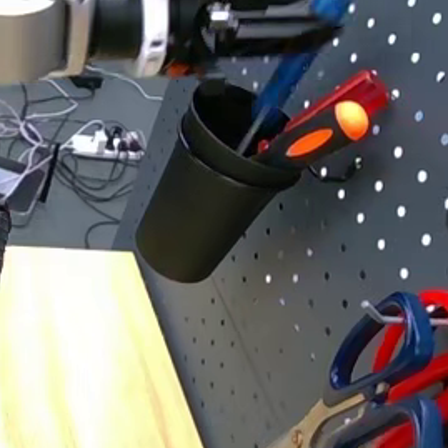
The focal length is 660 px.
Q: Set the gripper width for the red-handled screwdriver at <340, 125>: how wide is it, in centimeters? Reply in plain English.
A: That'd be about 2 cm.
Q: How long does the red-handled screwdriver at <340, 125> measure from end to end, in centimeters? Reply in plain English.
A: It's 6 cm long.
